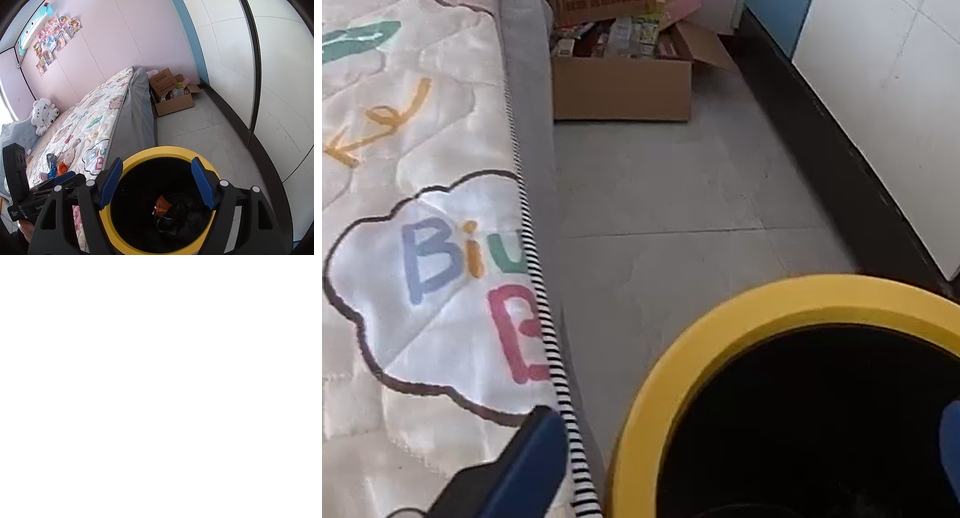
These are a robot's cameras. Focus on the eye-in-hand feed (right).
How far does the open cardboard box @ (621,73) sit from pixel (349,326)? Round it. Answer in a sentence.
The Euclidean distance from pixel (349,326) to the open cardboard box @ (621,73) measures 119 centimeters.
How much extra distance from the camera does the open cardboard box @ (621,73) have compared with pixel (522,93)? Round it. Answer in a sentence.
From the viewpoint, the open cardboard box @ (621,73) is farther than pixel (522,93) by approximately 91 centimeters.
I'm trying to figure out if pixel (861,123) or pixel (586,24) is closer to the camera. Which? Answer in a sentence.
Looking at pixel (861,123) and pixel (586,24), what sits nearer the lens is pixel (861,123).
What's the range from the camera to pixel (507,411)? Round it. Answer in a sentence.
As far as I can tell, pixel (507,411) is 20 centimeters from the camera.
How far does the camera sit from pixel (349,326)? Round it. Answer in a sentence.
Relative to the camera, pixel (349,326) sits at a depth of 21 centimeters.
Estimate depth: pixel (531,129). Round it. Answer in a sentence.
The depth of pixel (531,129) is 39 centimeters.
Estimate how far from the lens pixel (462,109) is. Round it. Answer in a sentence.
Pixel (462,109) has a depth from the camera of 32 centimeters.
